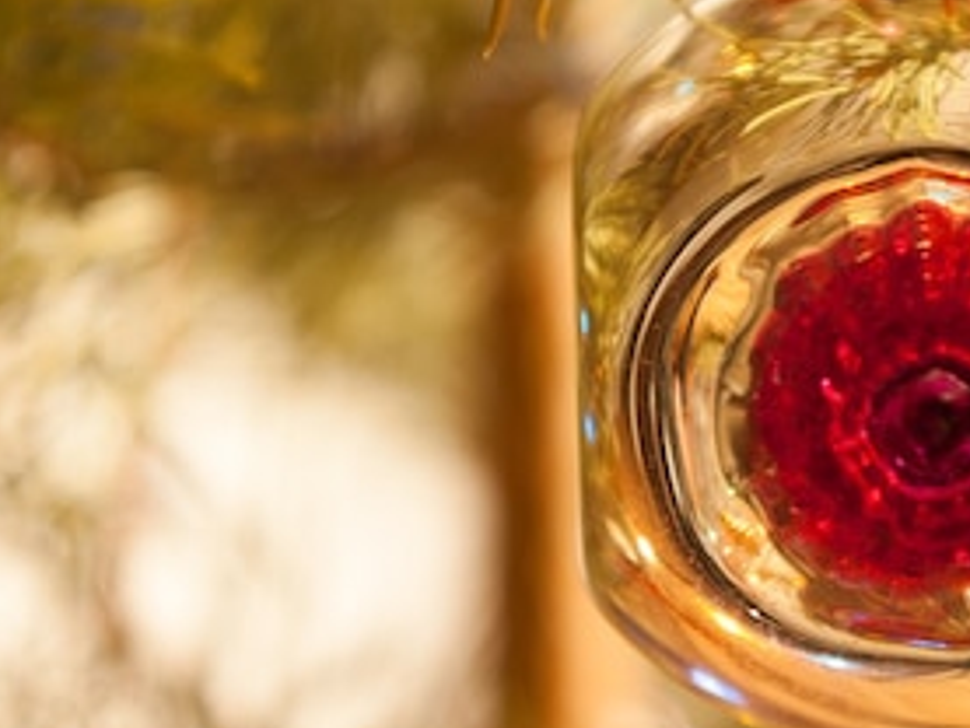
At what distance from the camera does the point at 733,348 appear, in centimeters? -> 22.2
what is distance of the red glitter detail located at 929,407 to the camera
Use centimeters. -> 22.3
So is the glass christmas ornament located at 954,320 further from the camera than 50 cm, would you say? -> no
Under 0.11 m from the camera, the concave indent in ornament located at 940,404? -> no
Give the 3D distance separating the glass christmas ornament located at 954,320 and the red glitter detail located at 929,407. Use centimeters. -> 0.7
